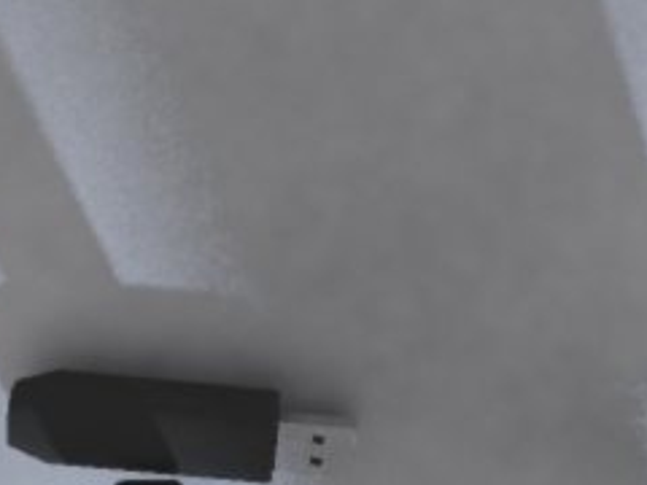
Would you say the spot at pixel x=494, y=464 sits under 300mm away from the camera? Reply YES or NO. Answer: YES
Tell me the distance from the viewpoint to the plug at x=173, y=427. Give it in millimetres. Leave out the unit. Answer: 179
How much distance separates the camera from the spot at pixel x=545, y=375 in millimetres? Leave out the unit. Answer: 188
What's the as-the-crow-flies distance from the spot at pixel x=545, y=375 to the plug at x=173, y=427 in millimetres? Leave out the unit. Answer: 58
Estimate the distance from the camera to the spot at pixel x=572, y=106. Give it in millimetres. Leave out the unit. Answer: 178
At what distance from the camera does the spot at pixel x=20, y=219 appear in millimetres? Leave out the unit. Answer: 183
